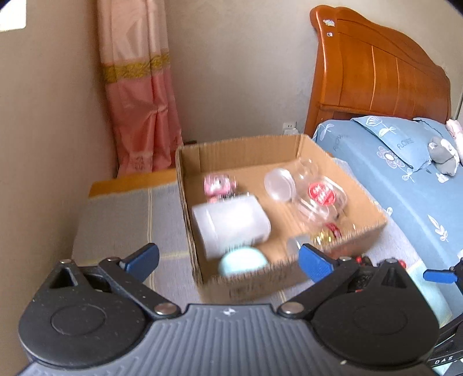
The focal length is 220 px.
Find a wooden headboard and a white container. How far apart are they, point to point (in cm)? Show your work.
Wooden headboard: at (370, 69), depth ≈ 82.5 cm
White container: at (237, 222), depth ≈ 25.2 cm
Offset across the image ≈ 102.4 cm
Depth offset = 82.5 - 25.2 = 57.3 cm
Distance = √(offset across the image² + depth offset²) = √(102.4² + 57.3²) = 117.3 cm
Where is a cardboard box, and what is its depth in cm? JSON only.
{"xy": [246, 159], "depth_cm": 40.5}
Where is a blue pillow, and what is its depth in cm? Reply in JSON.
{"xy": [407, 137], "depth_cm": 73.3}
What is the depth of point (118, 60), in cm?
47.1
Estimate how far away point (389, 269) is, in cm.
7.3
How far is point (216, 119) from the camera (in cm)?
104.2
